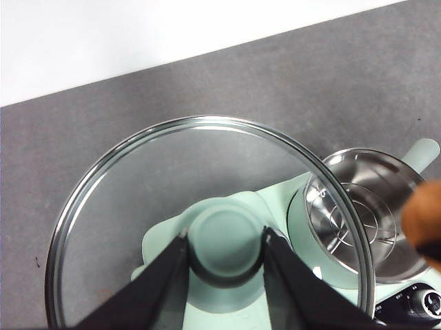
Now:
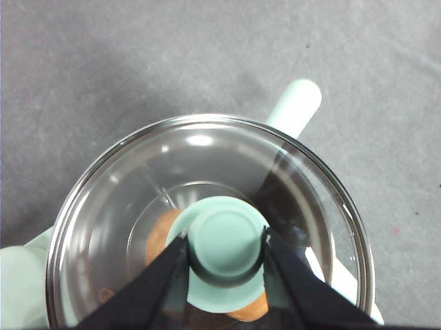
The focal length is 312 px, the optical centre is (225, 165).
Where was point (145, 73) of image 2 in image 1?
[305, 115]
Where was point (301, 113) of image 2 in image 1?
[427, 158]
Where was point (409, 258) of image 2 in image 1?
out of view
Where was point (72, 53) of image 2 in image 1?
[262, 94]
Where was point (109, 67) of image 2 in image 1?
[283, 107]
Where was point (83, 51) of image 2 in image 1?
[269, 94]
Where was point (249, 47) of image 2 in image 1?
[377, 112]
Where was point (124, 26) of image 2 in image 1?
[295, 83]
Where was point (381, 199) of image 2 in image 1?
out of view
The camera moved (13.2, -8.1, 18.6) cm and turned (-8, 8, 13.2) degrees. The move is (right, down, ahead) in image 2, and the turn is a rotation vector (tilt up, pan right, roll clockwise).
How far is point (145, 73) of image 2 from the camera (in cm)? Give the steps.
Same point in image 1: (305, 115)
Lens distortion: small
Without the rotation = (305, 115) rotated by (8, -8, -13.2) degrees = (244, 59)
Disparity in x = 244 - 145 = 99 px
Pixels from centre = 244 - 225 = 19 px
Depth = (focal length * move right - pixels from centre * move ahead) / disparity = (312 * 13.2 - 19 * 18.6) / 99 = (4118.4 - 353.4) / 99 = 3765 / 99 = 38.0 cm
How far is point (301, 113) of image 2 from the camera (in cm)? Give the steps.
Same point in image 1: (427, 158)
Lens distortion: small
Without the rotation = (427, 158) rotated by (8, -8, -13.2) degrees = (363, 77)
Disparity in x = 363 - 301 = 62 px
Pixels from centre = 363 - 225 = 138 px
Depth = (focal length * move right - pixels from centre * move ahead) / disparity = (312 * 13.2 - 138 * 18.6) / 62 = (4118.4 - 2566.8) / 62 = 1551.6 / 62 = 25.0 cm
